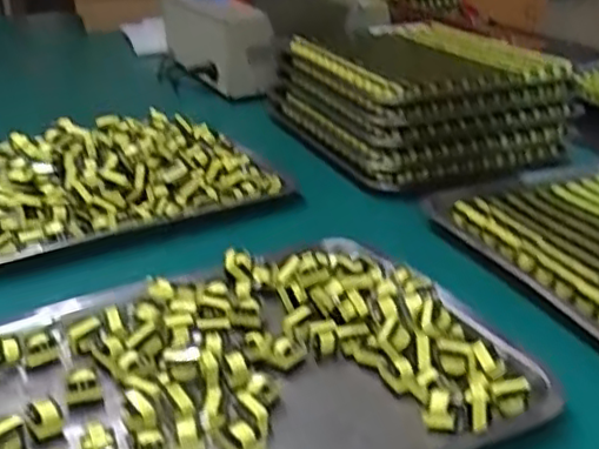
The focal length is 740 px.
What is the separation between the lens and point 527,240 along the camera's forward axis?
2.214 ft

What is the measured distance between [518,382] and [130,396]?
254 millimetres

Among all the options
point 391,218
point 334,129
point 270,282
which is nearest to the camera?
point 270,282

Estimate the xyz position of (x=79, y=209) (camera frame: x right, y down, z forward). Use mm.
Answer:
(-213, -14, 715)

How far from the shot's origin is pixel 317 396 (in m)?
0.522

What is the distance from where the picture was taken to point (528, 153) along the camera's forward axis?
89.0 centimetres

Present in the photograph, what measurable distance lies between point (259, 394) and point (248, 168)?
39.1 cm

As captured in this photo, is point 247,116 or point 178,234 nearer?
point 178,234

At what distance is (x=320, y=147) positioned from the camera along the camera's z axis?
101.0 centimetres

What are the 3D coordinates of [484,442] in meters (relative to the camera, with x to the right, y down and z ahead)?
(0.108, 0.128, 0.437)

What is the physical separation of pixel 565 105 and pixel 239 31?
0.557 metres

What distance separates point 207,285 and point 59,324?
0.384 feet

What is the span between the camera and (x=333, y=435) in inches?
19.05

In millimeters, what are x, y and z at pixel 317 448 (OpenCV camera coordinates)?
(11, 141, 469)

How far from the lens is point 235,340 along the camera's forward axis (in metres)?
0.553

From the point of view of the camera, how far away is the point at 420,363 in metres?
0.508

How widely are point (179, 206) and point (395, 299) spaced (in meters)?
0.301

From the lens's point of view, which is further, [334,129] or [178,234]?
[334,129]

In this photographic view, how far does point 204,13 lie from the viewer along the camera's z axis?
3.948 feet

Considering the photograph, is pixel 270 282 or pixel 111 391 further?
pixel 270 282

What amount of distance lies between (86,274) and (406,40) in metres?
0.642

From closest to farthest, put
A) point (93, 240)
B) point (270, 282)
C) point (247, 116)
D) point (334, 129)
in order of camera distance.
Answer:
point (270, 282) < point (93, 240) < point (334, 129) < point (247, 116)

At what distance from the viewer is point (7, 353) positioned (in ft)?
1.742
